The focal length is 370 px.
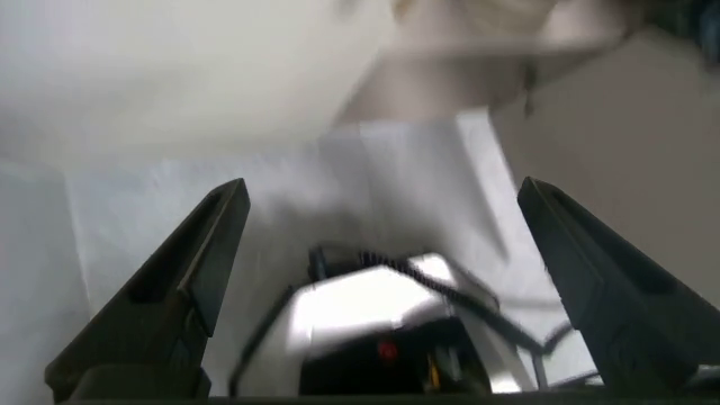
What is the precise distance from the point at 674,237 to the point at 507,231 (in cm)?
39.1

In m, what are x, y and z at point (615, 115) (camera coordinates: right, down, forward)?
(0.371, -0.132, 0.517)

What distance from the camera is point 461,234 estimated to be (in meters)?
0.848

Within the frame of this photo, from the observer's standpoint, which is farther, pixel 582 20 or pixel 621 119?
pixel 621 119

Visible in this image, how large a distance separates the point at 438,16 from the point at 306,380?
48.3 cm

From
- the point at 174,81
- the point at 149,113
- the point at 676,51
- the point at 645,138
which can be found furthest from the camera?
the point at 645,138

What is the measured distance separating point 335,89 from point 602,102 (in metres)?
0.409

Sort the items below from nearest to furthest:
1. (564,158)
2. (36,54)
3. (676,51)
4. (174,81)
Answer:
(36,54) < (174,81) < (676,51) < (564,158)

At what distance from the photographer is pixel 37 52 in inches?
8.24

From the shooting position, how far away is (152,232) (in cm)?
65.5

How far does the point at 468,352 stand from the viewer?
57.1 centimetres

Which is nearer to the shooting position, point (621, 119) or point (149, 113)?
point (149, 113)

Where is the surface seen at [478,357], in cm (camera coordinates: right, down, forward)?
(19.2, 23.6, 57.3)

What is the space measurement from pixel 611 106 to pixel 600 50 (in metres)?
0.080

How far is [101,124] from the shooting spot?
0.340 metres

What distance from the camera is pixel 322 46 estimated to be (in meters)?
0.279

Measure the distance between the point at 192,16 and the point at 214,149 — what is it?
0.332 meters

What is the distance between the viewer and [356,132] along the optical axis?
0.788m

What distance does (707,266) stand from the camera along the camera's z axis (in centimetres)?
48.1

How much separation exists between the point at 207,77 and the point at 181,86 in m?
0.025

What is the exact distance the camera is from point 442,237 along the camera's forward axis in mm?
833

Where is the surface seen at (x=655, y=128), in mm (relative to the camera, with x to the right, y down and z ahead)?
(397, -104, 480)

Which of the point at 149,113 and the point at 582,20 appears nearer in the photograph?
the point at 149,113
